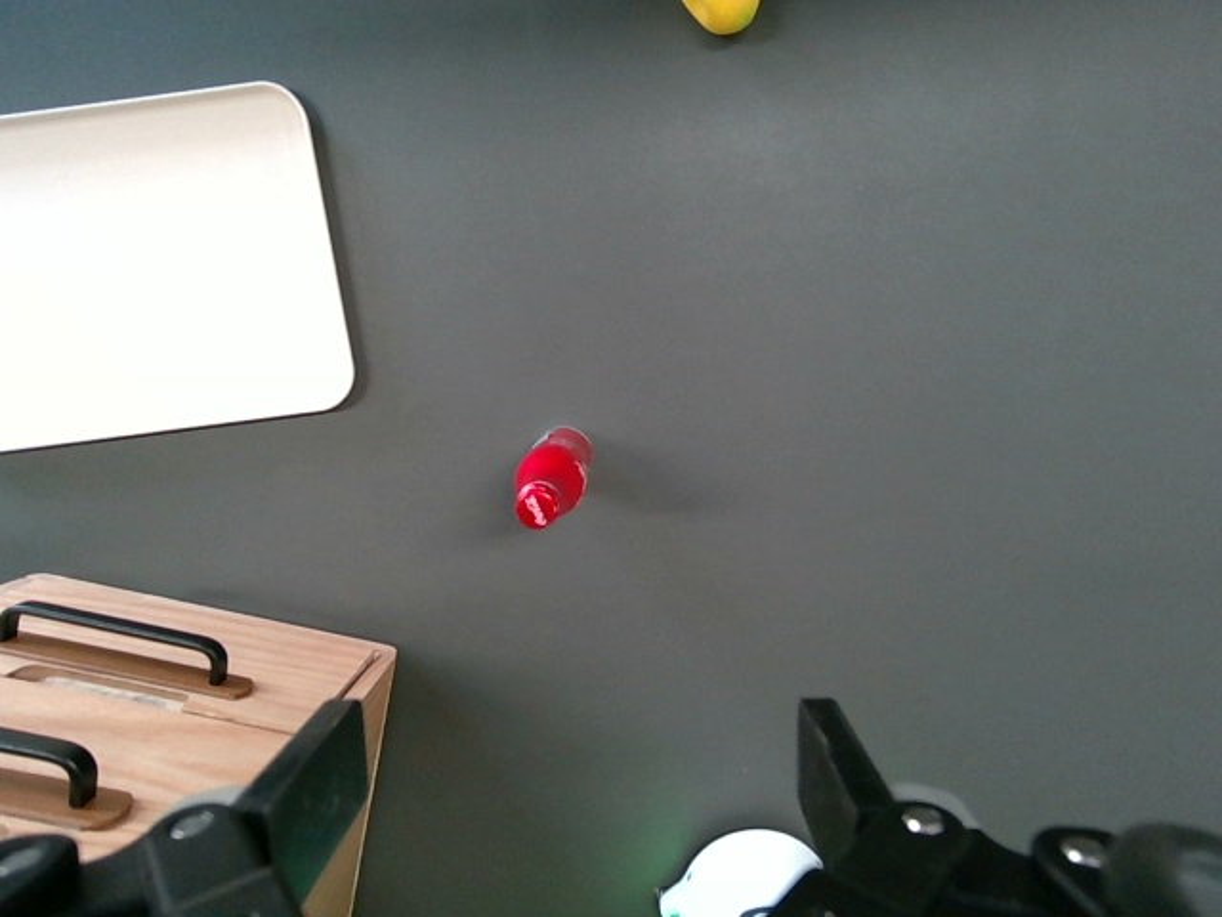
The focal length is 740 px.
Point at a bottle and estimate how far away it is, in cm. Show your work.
Location: (548, 482)
Endpoints: (518, 471), (585, 486)
Size in the image = √((585 - 518)² + (486 - 471)²) = 69 px
Real size ≈ 4.9 cm
Depth = focal length × real size / size in the image = 740 × 4.9 / 69 = 52.6 cm
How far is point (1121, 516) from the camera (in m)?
0.640
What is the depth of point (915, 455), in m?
0.632
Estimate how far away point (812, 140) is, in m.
0.589
